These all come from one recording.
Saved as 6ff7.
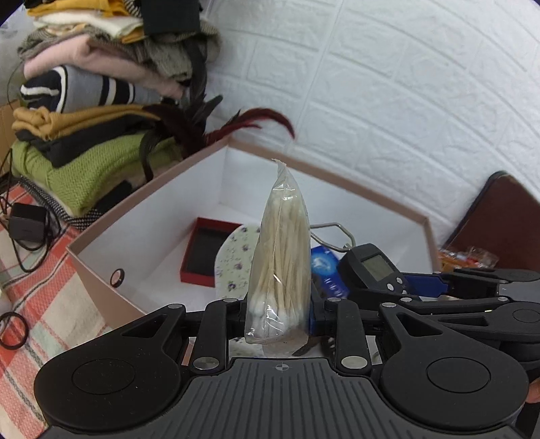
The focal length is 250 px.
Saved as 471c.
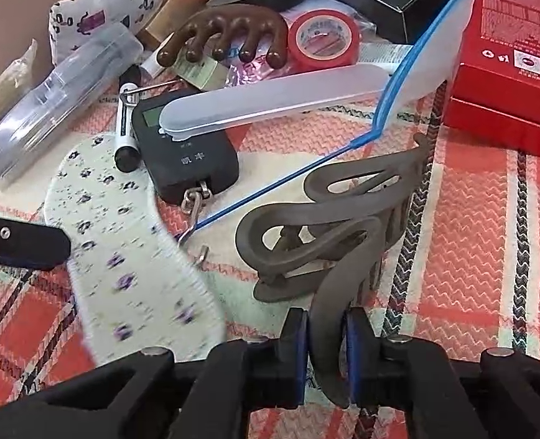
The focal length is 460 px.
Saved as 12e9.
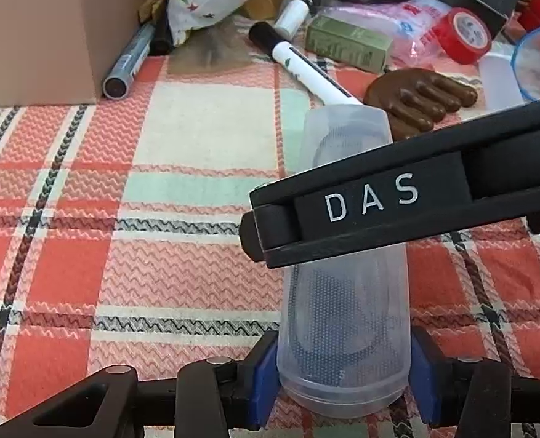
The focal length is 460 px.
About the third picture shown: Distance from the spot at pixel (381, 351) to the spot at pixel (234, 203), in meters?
My estimate is 0.116 m.
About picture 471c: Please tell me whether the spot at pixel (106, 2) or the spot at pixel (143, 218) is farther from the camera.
That's the spot at pixel (106, 2).
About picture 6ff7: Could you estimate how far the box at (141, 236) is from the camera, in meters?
Its depth is about 0.228 m.
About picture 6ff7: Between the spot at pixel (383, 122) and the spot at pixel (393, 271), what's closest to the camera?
I'd say the spot at pixel (393, 271).
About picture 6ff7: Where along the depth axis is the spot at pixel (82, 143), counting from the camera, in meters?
It's roughly 0.218 m from the lens.
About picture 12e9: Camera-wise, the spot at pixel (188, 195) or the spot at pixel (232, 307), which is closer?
Looks like the spot at pixel (232, 307).
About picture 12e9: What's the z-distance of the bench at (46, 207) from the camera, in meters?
Approximately 0.207 m.
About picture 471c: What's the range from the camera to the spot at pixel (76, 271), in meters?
Close to 0.225 m.
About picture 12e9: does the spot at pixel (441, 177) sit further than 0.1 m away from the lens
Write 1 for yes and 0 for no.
0
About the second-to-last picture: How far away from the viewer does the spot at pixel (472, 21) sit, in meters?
Somewhere near 0.208 m.
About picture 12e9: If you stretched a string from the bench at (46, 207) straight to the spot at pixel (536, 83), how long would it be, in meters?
Estimated: 0.357 m.
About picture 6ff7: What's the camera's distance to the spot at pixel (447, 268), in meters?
0.372 m.
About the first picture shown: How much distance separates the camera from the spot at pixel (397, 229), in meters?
Roughly 0.323 m from the viewpoint.
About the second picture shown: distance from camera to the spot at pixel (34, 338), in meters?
0.210 m or so.
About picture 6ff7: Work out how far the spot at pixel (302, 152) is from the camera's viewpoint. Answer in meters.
The spot at pixel (302, 152) sits about 0.382 m away.
